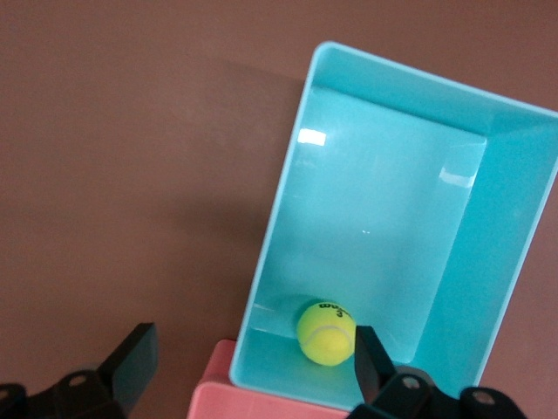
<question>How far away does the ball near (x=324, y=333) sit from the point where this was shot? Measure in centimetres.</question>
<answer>approx. 36.7 centimetres</answer>
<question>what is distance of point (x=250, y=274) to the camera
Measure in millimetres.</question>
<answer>approx. 402 millimetres</answer>
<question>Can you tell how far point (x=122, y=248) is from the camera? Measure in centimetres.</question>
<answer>approx. 39.0 centimetres</answer>
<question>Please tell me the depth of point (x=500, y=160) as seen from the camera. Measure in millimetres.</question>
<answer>approx. 366 millimetres</answer>
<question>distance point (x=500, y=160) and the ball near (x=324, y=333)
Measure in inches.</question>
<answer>approx. 10.6 inches</answer>
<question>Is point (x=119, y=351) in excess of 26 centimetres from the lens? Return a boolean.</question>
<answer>false</answer>
